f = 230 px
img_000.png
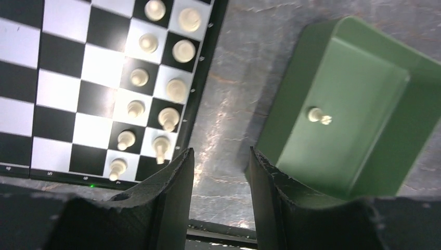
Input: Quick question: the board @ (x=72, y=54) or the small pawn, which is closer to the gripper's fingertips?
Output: the small pawn
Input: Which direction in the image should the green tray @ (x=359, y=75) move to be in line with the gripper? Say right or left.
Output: left
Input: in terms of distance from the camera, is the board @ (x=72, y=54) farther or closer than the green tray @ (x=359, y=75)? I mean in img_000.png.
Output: closer
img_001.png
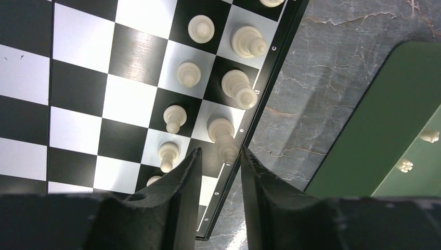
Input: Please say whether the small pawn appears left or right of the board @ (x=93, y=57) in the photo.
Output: right
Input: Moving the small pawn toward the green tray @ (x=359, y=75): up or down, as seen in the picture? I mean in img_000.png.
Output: up
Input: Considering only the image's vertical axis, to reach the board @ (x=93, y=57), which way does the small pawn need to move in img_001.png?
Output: up
